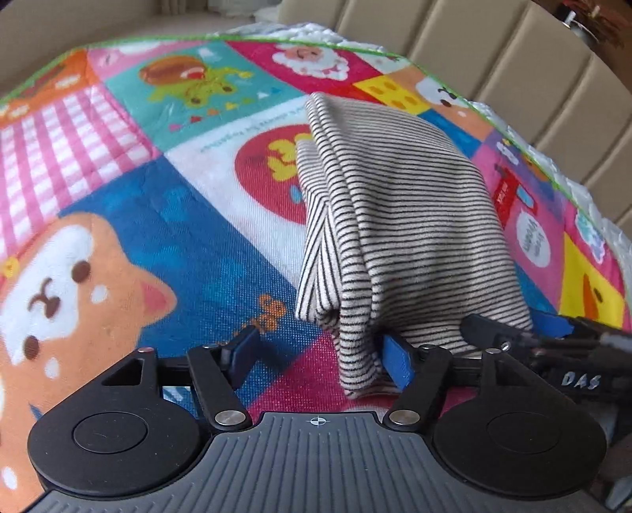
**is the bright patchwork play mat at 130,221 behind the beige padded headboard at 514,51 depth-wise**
nope

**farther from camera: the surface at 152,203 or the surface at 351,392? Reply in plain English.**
As for the surface at 152,203 and the surface at 351,392, the farther away is the surface at 152,203.

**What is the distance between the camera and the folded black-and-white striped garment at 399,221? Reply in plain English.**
In this image, the depth of the folded black-and-white striped garment at 399,221 is roughly 161 millimeters.

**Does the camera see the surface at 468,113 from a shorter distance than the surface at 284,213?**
nope

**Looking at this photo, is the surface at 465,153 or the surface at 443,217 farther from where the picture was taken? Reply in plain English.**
Checking the surface at 465,153 against the surface at 443,217, the farther from the camera turns out to be the surface at 465,153.

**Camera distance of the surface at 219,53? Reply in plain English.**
Looking through the camera, the surface at 219,53 is about 328 millimeters away.

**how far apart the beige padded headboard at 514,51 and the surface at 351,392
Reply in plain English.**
The estimated distance from the surface at 351,392 to the beige padded headboard at 514,51 is 725 millimeters.

